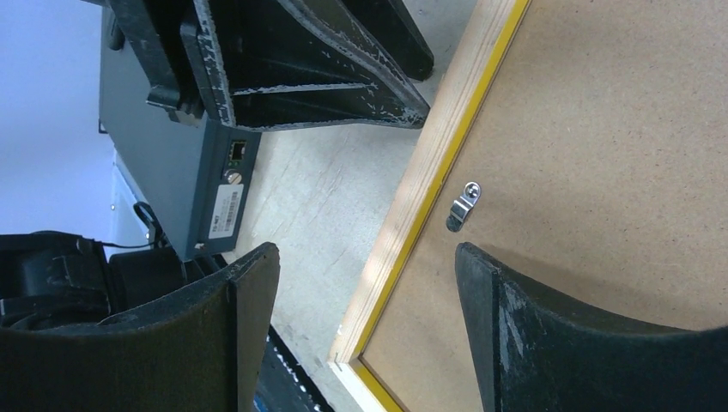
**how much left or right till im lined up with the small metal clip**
Right: 4.0 centimetres

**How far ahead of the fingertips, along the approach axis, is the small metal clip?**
1.8 centimetres

